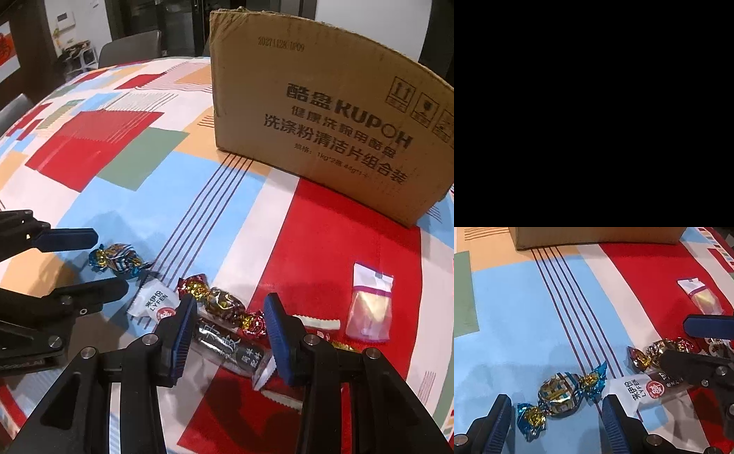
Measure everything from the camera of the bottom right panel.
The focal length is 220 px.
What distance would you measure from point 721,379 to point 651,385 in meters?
0.052

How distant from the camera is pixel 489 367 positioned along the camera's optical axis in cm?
13.2

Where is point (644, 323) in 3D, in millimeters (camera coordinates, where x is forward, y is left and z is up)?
(188, -45, 15)

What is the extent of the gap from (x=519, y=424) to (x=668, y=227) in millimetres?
276

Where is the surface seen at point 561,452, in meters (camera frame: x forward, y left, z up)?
(0.119, 0.018, -0.069)

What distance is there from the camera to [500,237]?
7.94 inches

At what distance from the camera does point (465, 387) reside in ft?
0.394

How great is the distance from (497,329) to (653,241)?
22.8cm

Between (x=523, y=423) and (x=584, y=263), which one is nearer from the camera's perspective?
(x=523, y=423)

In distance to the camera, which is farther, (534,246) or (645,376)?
(534,246)

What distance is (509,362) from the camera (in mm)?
138

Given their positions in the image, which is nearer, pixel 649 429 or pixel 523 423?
pixel 523 423

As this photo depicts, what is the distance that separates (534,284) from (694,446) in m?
0.190

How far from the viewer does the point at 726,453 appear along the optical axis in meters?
0.147

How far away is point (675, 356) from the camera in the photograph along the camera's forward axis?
13.0 centimetres

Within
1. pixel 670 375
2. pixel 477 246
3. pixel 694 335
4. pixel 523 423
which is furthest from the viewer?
pixel 477 246

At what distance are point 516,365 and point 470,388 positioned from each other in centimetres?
3.5

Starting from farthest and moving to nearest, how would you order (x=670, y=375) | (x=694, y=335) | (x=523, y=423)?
(x=694, y=335) → (x=670, y=375) → (x=523, y=423)

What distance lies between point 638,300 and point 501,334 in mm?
126

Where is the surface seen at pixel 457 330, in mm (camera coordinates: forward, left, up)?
(138, 101, 8)

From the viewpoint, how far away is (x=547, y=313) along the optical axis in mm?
166

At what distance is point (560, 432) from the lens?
12.5cm

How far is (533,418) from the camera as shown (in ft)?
0.380
